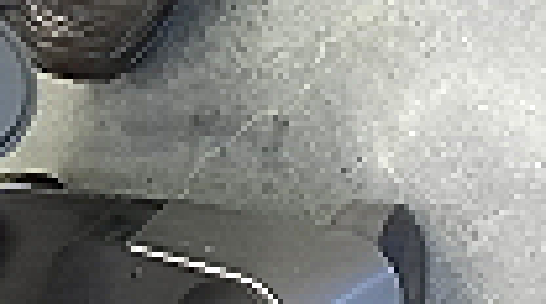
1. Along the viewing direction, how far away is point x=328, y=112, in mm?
566 millimetres
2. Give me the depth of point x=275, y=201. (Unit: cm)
60.6 centimetres
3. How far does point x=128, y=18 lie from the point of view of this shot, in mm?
605 millimetres
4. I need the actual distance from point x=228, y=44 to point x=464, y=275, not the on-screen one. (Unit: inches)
16.4 inches
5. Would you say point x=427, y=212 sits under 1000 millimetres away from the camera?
yes
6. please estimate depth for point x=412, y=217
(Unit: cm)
45.5 centimetres
